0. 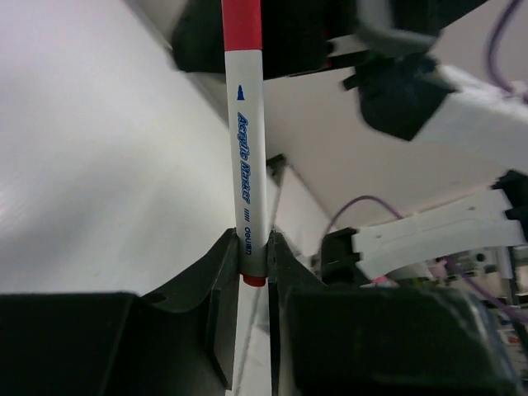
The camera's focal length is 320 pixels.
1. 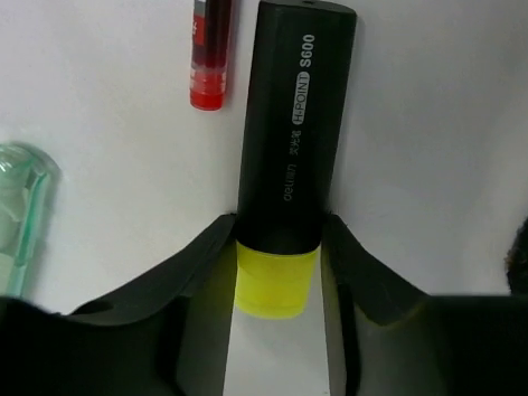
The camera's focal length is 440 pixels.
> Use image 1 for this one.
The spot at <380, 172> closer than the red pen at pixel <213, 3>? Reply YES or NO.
NO
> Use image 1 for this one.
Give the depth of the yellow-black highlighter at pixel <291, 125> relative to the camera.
It's 11.4 cm away.
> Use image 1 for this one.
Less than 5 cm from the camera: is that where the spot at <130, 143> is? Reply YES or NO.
NO
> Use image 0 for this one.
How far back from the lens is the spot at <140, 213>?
38.6 cm, roughly.
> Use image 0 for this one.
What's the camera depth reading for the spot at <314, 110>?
Roughly 68.0 cm.
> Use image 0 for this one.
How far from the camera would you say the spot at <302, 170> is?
Looks like 78.8 cm.
